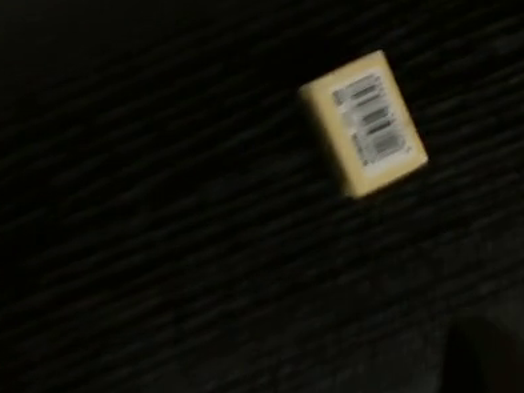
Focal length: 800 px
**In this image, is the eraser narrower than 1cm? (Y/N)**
N

